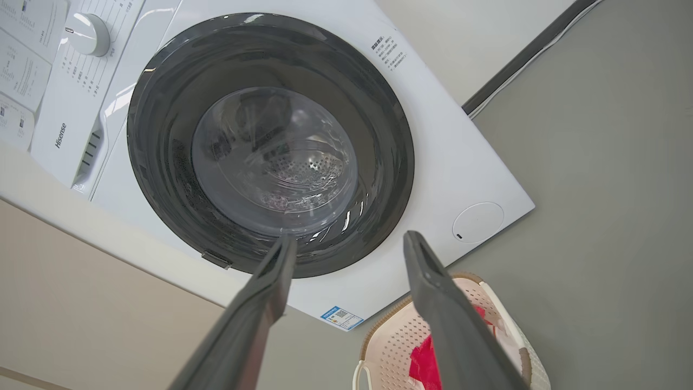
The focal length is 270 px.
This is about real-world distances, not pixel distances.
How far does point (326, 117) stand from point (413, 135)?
15.0 centimetres

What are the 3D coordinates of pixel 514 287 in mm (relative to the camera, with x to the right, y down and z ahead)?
(327, 180, 517)

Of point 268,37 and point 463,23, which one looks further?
point 463,23

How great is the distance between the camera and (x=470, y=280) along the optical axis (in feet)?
1.460

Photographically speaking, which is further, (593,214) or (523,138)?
(523,138)

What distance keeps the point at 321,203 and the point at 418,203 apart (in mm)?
196

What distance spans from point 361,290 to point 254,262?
0.925 ft

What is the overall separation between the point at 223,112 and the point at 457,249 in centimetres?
56.2

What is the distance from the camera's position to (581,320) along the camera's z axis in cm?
40.9

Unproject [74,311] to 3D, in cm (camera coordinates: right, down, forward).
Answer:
(-108.6, 46.5, 101.9)

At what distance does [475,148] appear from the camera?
0.474 metres

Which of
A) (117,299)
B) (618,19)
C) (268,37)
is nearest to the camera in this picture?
(268,37)

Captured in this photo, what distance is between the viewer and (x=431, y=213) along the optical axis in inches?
21.80

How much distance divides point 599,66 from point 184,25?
35.13 inches

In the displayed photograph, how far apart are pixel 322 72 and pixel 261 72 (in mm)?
88

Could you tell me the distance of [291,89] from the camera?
405 millimetres

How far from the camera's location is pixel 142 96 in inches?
15.23

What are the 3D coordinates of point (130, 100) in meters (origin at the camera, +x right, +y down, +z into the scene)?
(-0.323, -0.142, 0.391)

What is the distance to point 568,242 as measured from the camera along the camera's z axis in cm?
48.8

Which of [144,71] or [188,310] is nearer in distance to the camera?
[144,71]

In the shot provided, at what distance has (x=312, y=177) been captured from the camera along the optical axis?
1.769 feet

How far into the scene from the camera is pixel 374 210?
1.698 feet

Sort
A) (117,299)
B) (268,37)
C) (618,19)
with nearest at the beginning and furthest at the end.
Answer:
(268,37), (618,19), (117,299)
